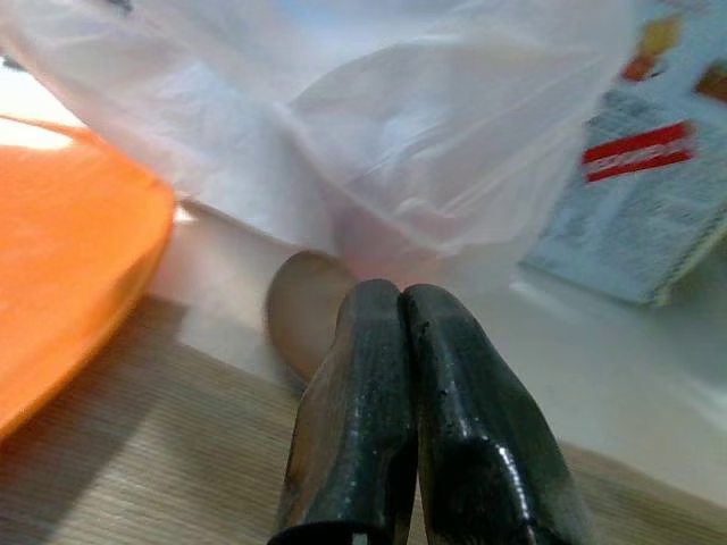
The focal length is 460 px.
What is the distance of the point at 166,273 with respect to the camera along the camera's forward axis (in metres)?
0.147

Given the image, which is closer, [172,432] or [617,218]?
[172,432]

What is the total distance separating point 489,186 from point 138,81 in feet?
0.337

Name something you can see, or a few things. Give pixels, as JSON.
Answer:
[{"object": "wooden spoon", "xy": [307, 325]}]

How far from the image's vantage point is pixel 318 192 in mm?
138

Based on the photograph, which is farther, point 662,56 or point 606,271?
point 606,271

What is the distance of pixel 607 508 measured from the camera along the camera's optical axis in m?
0.130

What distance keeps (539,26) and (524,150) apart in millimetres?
34

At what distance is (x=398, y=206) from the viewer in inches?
5.43

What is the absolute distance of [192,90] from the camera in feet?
0.395

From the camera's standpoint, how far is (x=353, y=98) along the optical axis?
0.120 meters

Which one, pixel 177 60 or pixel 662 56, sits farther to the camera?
pixel 662 56

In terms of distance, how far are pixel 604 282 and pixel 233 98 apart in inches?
8.31

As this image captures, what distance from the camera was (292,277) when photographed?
149 mm

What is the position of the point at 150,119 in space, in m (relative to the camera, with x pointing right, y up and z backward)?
(-0.057, 0.040, -0.123)

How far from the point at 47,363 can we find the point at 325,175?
8.5cm

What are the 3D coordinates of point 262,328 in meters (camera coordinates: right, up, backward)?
(-0.030, -0.019, -0.141)

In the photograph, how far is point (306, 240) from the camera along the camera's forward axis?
0.148 meters
